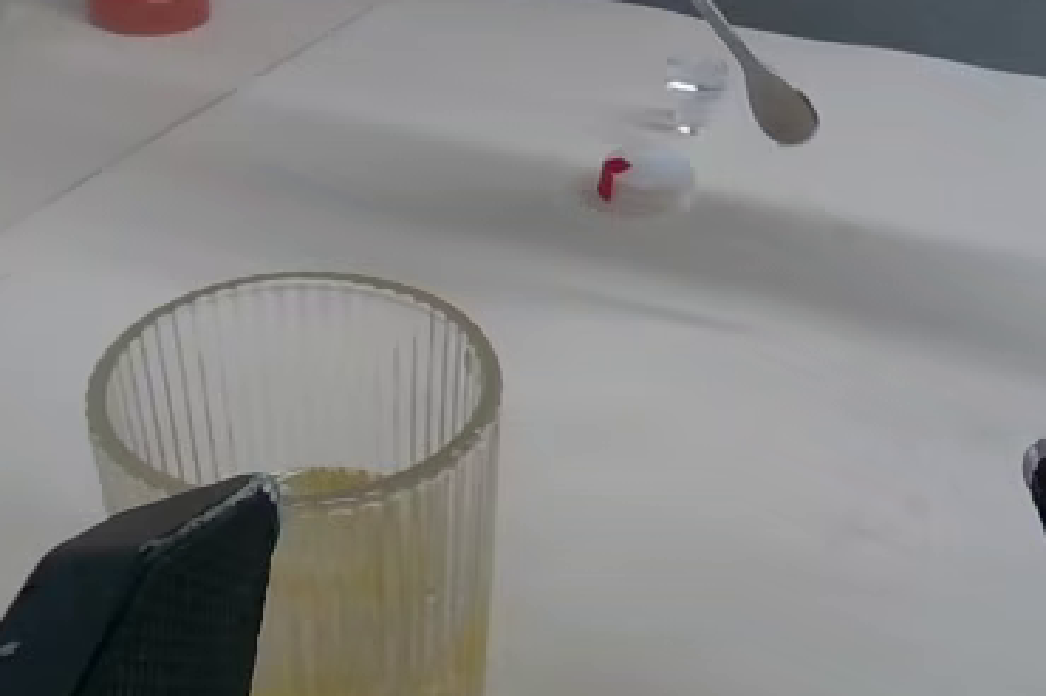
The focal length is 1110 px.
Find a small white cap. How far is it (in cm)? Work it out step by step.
Location: (651, 179)
Opposite edges: (597, 179), (694, 179)
Size in pixels = 694 - 597 = 97 px
Actual size: about 4.1 cm
Depth = focal length * actual size / size in pixels = 1110 * 4.1 / 97 = 46.9 cm
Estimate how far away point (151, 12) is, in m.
0.562
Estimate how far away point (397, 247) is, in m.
0.410
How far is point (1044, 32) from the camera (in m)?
0.665
